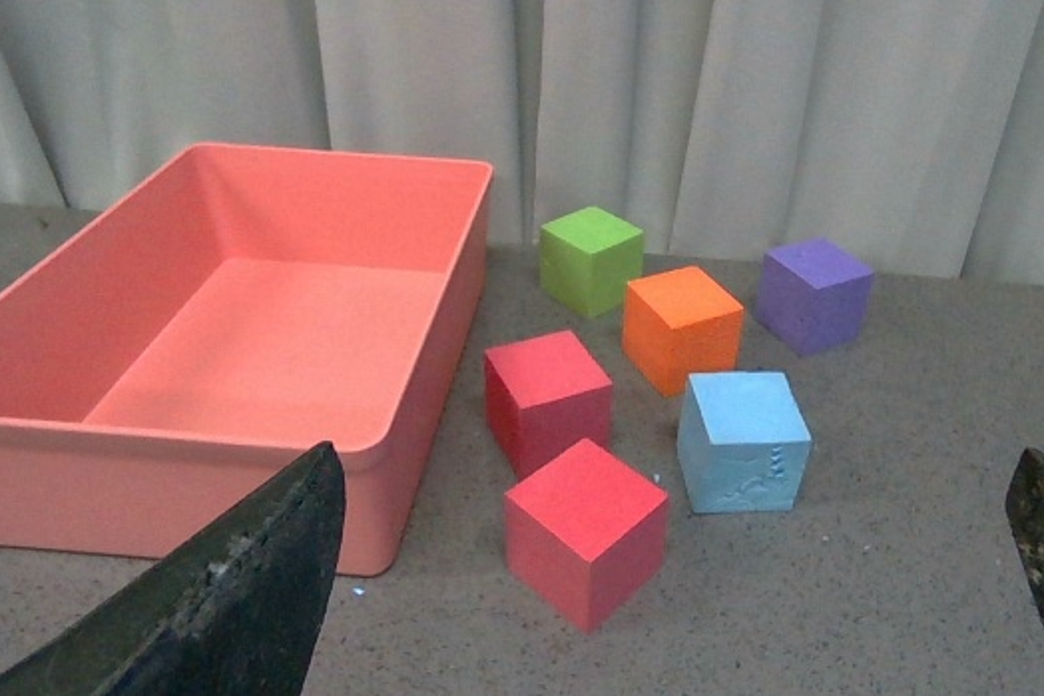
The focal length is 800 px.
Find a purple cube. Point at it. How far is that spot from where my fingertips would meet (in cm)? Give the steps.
Where the fingertips would meet: pixel (677, 473), depth ≈ 10.2 cm
Purple cube: pixel (811, 292), depth ≈ 57.2 cm
Ahead = object depth - fingertip depth = 57.2 - 10.2 = 47.0 cm
Right of the fingertips ≈ 14.4 cm
Down from the fingertips ≈ -4.5 cm
Straight-line distance = √(ahead² + right² + down²) = √(47.0² + 14.4² + (-4.5)²) = 49.4 cm
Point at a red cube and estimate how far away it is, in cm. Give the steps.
Pixel: (586, 521)
Edge pixels: (531, 474), (641, 584)
Size in pixels = √((641 - 531)² + (584 - 474)²) = 156 px
Real size ≈ 8.0 cm
Depth = focal length × real size / size in pixels = 800 × 8.0 / 156 = 41.0 cm
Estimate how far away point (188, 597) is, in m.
0.070
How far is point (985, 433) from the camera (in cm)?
54.0
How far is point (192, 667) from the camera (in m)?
0.068
